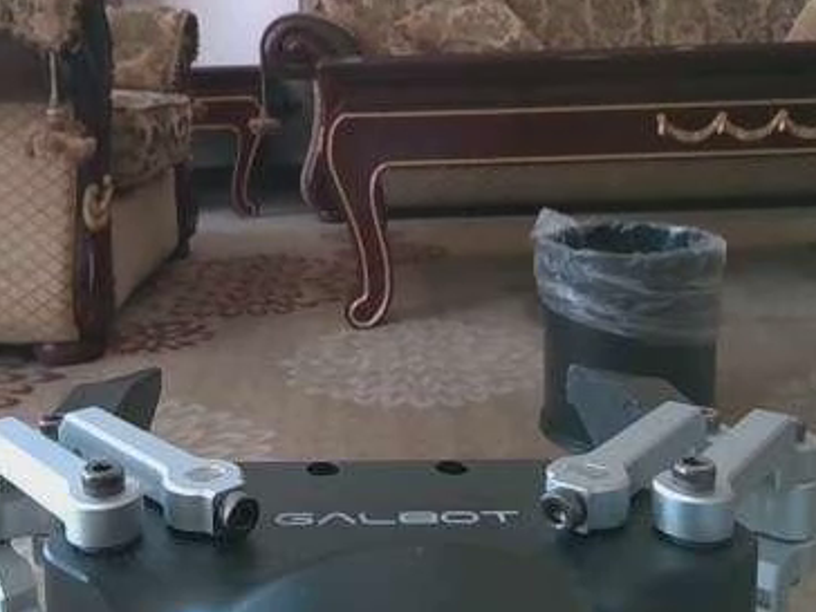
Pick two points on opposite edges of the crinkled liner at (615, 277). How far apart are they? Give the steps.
Physical size ≈ 22.2 cm
Edges: (534, 267), (721, 291)
Apparent size = sqrt((721 - 534)^2 + (291 - 267)^2) = 189 px
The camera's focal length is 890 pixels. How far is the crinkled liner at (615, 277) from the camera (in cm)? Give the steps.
Distance from the camera = focal length * physical size / apparent size = 890 * 22.2 / 189 = 104.5 cm
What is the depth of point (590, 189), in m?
2.786
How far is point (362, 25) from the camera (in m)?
2.894
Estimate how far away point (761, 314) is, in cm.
165.2
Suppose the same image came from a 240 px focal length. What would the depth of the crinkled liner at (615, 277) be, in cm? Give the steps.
Distance from the camera = focal length * physical size / apparent size = 240 * 22.2 / 189 = 28.2 cm
